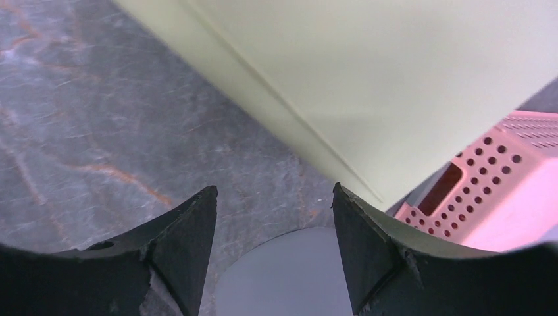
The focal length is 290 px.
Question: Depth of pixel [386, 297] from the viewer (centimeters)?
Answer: Roughly 7.7 centimeters from the viewpoint.

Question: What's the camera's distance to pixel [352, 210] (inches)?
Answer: About 4.3 inches.

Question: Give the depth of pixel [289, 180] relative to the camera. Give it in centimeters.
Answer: It's 26.8 centimeters away.

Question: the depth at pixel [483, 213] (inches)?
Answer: It's 12.2 inches away.

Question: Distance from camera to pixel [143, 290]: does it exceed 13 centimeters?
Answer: No

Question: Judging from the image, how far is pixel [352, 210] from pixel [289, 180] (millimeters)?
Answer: Approximately 160 millimeters.

